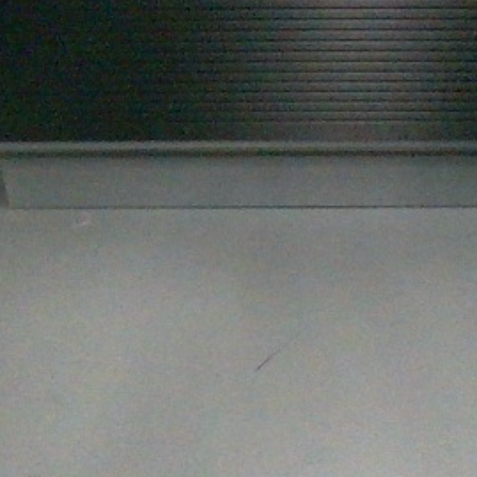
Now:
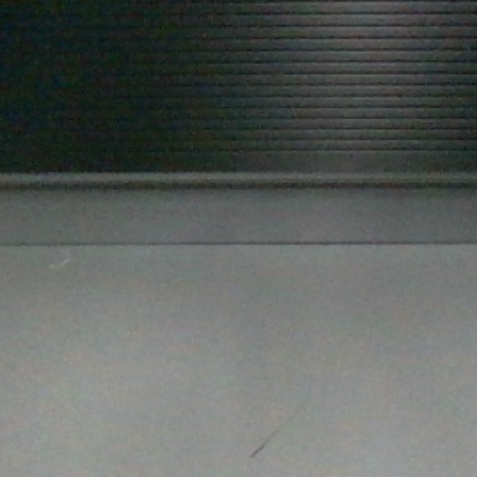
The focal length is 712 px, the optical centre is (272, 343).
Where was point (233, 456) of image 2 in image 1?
[239, 374]
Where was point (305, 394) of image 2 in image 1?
[302, 327]
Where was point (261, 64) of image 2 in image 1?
[263, 42]
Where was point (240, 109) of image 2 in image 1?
[243, 83]
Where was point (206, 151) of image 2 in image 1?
[213, 121]
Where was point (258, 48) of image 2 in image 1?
[259, 28]
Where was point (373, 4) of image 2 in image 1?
out of view
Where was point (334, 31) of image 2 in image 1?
[328, 12]
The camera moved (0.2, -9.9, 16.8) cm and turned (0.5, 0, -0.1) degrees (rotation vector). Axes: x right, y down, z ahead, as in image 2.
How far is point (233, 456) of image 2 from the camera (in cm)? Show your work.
In image 1: (239, 374)
Lens distortion: small
Without the rotation = (239, 374) rotated by (-0.5, 0, 0.1) degrees = (239, 380)
Parallax in y = 380 - 456 = -76 px
Pixels from centre = 380 - 343 = 37 px
Depth = (focal length × move down - pixels from centre × move ahead) / parallax = (712 × (-9.9) - 37 × 16.8) / (-76) = (-7048.8 - 621.6) / (-76) = -7670.4 / (-76) = 100.9 cm
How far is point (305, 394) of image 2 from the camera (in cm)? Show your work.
In image 1: (302, 327)
Lens distortion: small
Without the rotation = (302, 327) rotated by (-0.5, 0, 0.1) degrees = (302, 333)
Parallax in y = 333 - 394 = -61 px
Pixels from centre = 333 - 343 = -10 px
Depth = (focal length × move down - pixels from centre × move ahead) / parallax = (712 × (-9.9) - (-10) × 16.8) / (-61) = (-7048.8 - (-168)) / (-61) = -6880.8 / (-61) = 112.8 cm
